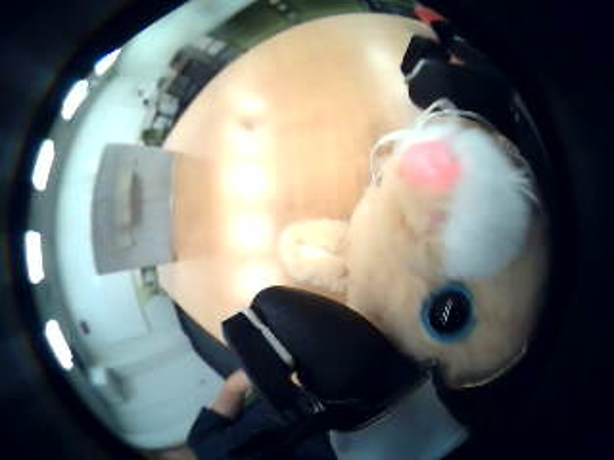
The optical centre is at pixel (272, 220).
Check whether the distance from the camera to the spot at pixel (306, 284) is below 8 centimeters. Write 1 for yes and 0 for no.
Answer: 0
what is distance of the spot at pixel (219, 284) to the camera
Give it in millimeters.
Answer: About 172 millimeters.
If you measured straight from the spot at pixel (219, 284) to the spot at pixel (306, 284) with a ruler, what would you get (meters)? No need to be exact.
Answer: Best guess: 0.12 meters.
